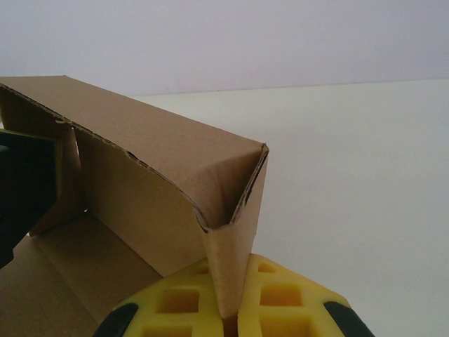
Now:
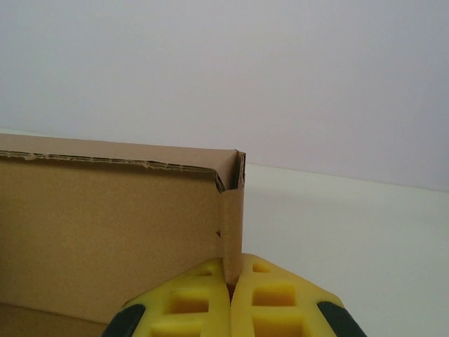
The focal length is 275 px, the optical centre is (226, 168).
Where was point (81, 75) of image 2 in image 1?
[107, 26]
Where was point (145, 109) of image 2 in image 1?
[179, 48]
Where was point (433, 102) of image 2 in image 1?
out of view
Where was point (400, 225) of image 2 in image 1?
out of view
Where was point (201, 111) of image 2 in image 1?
[238, 34]
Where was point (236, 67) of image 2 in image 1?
out of view
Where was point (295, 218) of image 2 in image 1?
[367, 138]
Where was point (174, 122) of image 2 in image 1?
[211, 55]
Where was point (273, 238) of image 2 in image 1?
[342, 164]
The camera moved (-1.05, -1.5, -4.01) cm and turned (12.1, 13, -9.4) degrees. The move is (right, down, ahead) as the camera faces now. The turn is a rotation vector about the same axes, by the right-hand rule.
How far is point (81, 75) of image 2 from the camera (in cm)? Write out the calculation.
Same point in image 1: (107, 26)
Lens distortion: small
Without the rotation = (107, 26) rotated by (-12.1, -13, 9.4) degrees = (62, 59)
Disparity in x = 62 - 81 = -19 px
Pixels from centre = 62 - 226 = -164 px
Depth = (focal length * move right - pixels from centre * move ahead) / disparity = (275 * (-1.05) - (-164) * (-4.01)) / (-19) = (-288.75 - 657.64) / (-19) = -946.39 / (-19) = 49.8 cm
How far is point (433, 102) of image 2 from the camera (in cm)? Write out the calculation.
Same point in image 1: out of view, so can't triangulate
Estimated depth: about 44.7 cm
